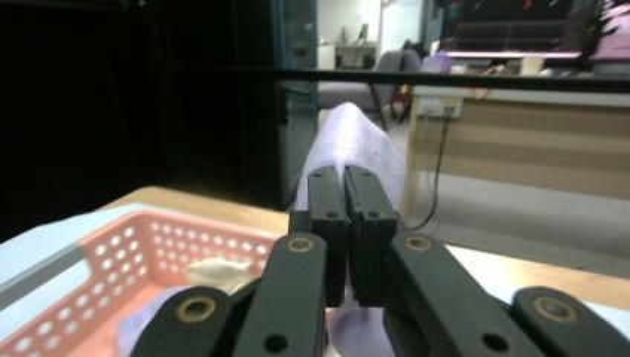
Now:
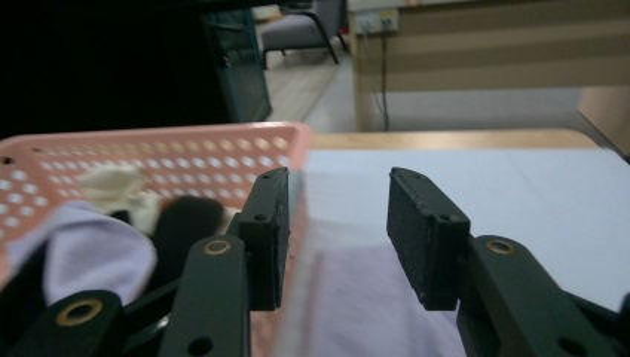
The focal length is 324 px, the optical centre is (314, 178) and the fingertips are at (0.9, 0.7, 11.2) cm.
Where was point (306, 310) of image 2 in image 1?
out of view
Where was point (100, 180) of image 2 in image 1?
[209, 269]
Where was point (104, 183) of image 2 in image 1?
[212, 272]
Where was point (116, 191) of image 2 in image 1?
[220, 280]
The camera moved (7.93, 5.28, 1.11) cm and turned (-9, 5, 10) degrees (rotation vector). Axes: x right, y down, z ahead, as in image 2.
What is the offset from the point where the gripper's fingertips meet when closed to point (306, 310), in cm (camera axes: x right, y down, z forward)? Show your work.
In image 1: out of view, so can't triangulate
Estimated depth ≈ 20.3 cm
Right of the camera = (x − centre x) × depth ÷ focal length = (306 − 314) × 20.3 ÷ 324 = -0.5 cm
Down from the camera = (y − centre y) × depth ÷ focal length = (310 − 178) × 20.3 ÷ 324 = 8.3 cm
From the fingertips = (right, down, depth) − fingertips = (-0.5, 8.3, 20.3) − (0.9, 0.7, 11.2) = (-1.4, 7.6, 9.1) cm
Would the fingertips close on that exact spot? no
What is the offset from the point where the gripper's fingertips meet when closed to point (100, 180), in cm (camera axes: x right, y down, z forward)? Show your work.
In image 1: (209, 269)
Lens distortion: small
Without the rotation = (209, 269) rotated by (9, -5, -10) degrees = (194, 237)
Shift in x = 194 − 100 = 94 px
Pixels from centre = 194 − 314 = -120 px
Depth = (focal length × move right − pixels from centre × move ahead) ÷ shift = (324 × 7.93 − (-120) × 1.11) ÷ 94 = (2569.32 − (-133.2)) ÷ 94 = 2702.52 ÷ 94 = 28.8 cm
Right of the camera = (x − centre x) × depth ÷ focal length = (100 − 314) × 28.8 ÷ 324 = -19.0 cm
Down from the camera = (y − centre y) × depth ÷ focal length = (180 − 178) × 28.8 ÷ 324 = 0.2 cm
From the fingertips = (right, down, depth) − fingertips = (-19.0, 0.2, 28.8) − (0.9, 0.7, 11.2) = (-19.9, -0.5, 17.6) cm
Would the fingertips close on that exact spot? no
